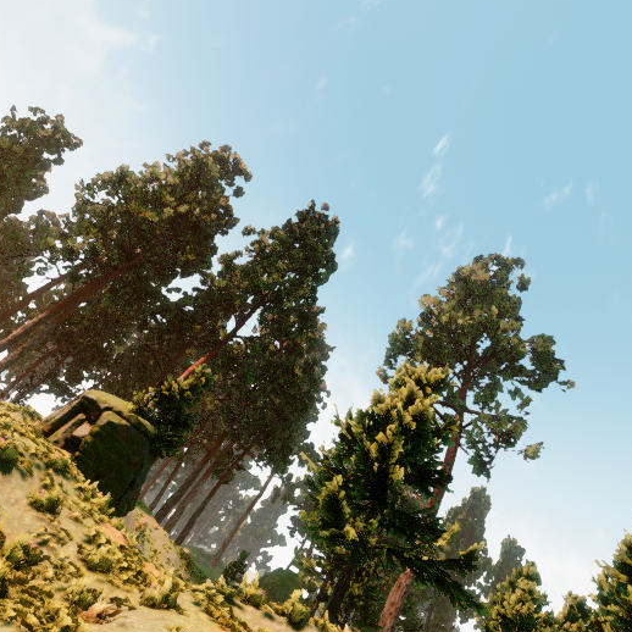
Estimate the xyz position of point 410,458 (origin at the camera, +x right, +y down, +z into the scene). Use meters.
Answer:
(3.32, 4.94, 13.75)

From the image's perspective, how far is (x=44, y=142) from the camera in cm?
5032

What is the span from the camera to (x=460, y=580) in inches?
2834

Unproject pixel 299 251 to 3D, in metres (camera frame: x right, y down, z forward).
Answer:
(-1.43, -5.77, 34.81)

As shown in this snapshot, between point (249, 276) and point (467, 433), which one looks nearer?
point (249, 276)

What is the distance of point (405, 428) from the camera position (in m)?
13.0

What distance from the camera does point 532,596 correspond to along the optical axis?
39.3 feet

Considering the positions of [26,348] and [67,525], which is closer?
[67,525]

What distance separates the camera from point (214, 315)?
4160cm

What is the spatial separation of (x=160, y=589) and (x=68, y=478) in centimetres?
459

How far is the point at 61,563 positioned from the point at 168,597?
1947 mm

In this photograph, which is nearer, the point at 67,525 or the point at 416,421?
the point at 67,525

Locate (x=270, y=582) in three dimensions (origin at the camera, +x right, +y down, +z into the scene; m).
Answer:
(-3.92, 23.11, 34.70)

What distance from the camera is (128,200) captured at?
4091 centimetres

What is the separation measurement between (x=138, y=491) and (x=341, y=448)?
885 centimetres

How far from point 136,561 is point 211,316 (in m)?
35.2

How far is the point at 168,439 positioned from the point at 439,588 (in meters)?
10.7

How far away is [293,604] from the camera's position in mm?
8582

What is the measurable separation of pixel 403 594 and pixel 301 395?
68.7 ft

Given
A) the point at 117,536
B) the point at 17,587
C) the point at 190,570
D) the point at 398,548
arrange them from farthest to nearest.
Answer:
the point at 190,570 → the point at 398,548 → the point at 117,536 → the point at 17,587

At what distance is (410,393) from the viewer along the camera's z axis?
14.5 metres

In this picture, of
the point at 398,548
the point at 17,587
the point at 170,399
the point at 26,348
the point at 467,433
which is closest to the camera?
the point at 17,587

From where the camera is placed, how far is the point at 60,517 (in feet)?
27.8
